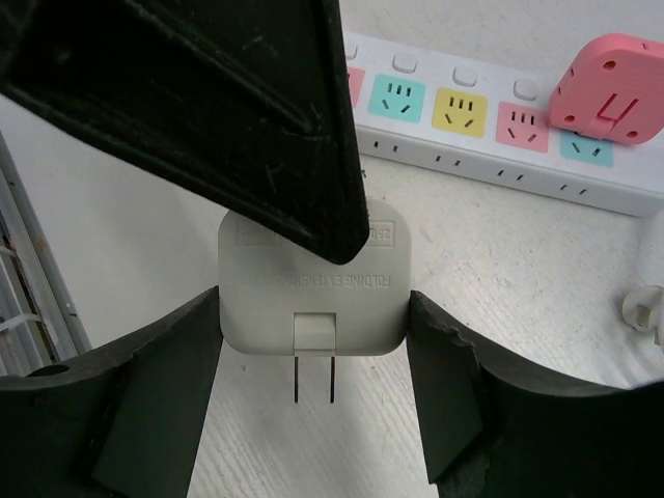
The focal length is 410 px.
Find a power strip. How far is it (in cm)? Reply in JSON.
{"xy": [443, 113], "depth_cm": 26.3}
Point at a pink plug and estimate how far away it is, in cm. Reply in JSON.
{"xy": [607, 98], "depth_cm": 23.4}
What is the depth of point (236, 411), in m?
0.225
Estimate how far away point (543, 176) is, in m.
0.259
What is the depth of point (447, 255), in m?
0.262
